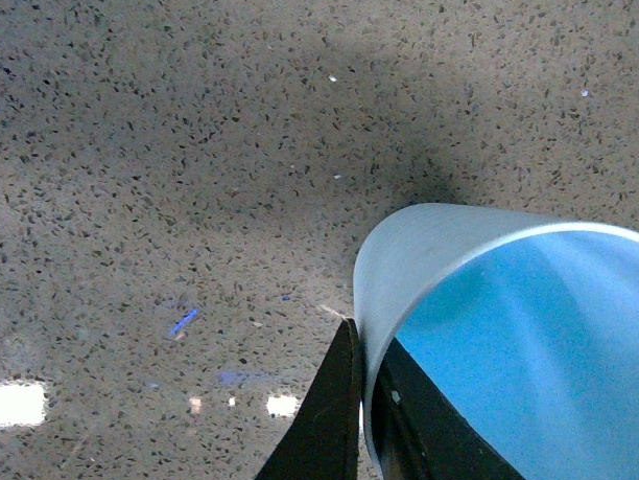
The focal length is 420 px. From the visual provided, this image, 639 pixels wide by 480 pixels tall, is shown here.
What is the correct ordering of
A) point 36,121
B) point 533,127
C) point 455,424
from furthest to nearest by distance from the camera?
point 533,127, point 36,121, point 455,424

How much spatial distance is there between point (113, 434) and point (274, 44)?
0.159m

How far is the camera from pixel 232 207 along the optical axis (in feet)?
0.510

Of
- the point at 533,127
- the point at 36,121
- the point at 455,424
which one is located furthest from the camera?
the point at 533,127

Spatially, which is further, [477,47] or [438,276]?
[477,47]

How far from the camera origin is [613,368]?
4.15 inches

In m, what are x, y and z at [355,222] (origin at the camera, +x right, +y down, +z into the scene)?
(0.014, -0.007, 0.162)

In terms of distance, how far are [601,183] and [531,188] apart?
33 mm

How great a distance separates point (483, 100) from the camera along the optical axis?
16.5 centimetres

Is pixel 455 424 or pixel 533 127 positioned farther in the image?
pixel 533 127

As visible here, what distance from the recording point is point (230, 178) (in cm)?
15.4

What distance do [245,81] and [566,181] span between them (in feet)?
0.446

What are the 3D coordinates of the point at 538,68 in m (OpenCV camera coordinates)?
(0.088, -0.069, 0.167)

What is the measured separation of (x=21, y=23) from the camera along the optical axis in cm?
14.0

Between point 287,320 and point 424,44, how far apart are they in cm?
11.8

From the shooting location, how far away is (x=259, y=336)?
16.2cm

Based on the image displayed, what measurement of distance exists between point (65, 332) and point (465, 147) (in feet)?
0.549

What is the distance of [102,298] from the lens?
0.152 m

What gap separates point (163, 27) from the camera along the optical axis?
14.6 cm

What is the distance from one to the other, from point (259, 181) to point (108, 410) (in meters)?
0.105

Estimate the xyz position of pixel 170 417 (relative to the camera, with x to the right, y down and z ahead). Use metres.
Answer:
(-0.058, 0.069, 0.161)

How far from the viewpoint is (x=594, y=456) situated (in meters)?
0.101
